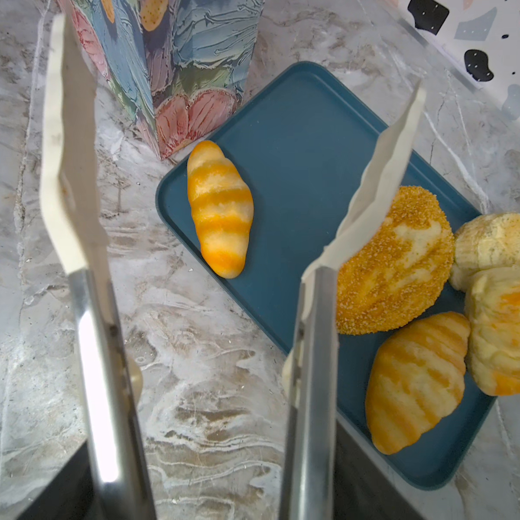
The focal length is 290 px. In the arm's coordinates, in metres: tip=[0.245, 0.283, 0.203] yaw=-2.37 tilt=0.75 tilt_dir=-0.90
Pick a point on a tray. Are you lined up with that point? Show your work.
Tray: at (299, 139)
Where the gripper would land if lowered vertically: (197, 374)
Error right in the picture ≈ 0.113 m
Error up in the picture ≈ 0.238 m
Picture right, in the arm's axes = (cos(yaw), sin(yaw)) = (cos(-2.37), sin(-2.37)) = (-0.717, -0.697)
Picture up, in the arm's axes = (-sin(yaw), cos(yaw)) = (0.697, -0.717)
Move = error right × picture right + error up × picture up = 0.113 × (-0.717, -0.697) + 0.238 × (0.697, -0.717) = (0.085, -0.249) m
New position = tip + move = (0.245, 0.283) + (0.085, -0.249) = (0.330, 0.034) m
Length of the move = √(0.085² + (-0.249)²) = 0.263 m
Lined up (within 0.02 m)? 0.263 ≥ 0.02, so no
